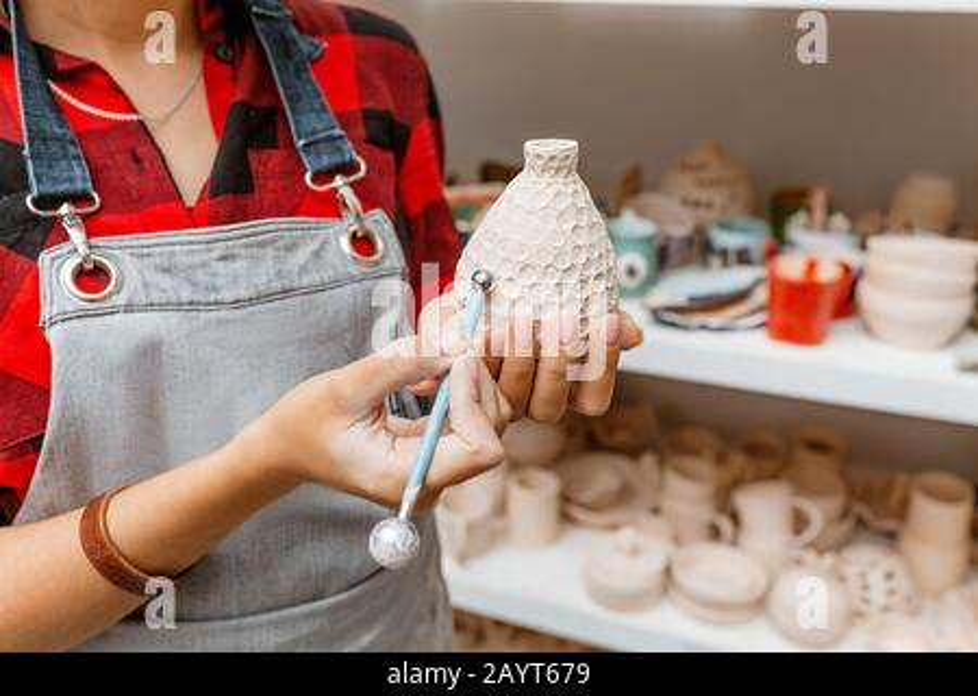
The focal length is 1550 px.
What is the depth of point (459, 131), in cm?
185.9
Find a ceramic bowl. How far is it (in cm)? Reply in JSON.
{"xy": [911, 318], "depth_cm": 143.7}
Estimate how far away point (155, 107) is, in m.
1.098
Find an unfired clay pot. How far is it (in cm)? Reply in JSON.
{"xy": [544, 242], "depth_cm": 95.9}
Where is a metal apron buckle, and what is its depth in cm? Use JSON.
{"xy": [81, 249], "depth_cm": 101.3}
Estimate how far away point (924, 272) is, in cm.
143.9
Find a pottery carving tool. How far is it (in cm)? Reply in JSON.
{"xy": [400, 527], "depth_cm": 89.4}
